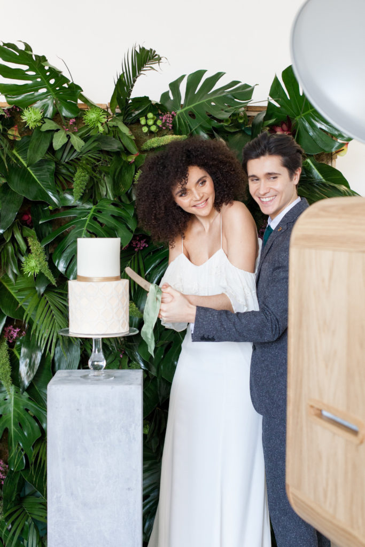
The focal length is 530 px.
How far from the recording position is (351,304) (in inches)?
32.4

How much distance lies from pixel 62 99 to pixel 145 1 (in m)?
0.96

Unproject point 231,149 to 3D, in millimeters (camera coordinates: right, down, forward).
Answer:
(218, -550, 2359)

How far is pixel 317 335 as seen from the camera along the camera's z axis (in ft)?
2.93

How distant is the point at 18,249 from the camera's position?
2.50 meters

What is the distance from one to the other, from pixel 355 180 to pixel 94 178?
1.49 m

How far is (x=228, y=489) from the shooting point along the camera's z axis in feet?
6.12

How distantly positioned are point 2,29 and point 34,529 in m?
2.54

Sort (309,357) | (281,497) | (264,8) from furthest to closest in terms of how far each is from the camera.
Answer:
(264,8) → (281,497) → (309,357)

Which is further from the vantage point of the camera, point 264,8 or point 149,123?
point 264,8

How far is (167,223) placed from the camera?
208 cm

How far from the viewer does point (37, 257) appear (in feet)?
7.80

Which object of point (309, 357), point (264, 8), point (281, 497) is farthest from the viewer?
point (264, 8)

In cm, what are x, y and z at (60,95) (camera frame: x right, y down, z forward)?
(-54, -80, 238)

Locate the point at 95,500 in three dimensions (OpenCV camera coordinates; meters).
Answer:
(-0.23, 0.61, 1.43)

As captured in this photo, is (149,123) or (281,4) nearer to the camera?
(149,123)

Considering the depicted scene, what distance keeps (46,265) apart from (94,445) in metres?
1.14

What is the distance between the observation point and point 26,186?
2.32m

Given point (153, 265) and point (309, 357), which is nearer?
point (309, 357)

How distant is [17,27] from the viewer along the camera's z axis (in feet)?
9.46

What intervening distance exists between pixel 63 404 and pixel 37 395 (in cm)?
109

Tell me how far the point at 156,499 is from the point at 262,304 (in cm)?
127

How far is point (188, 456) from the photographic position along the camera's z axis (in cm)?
191
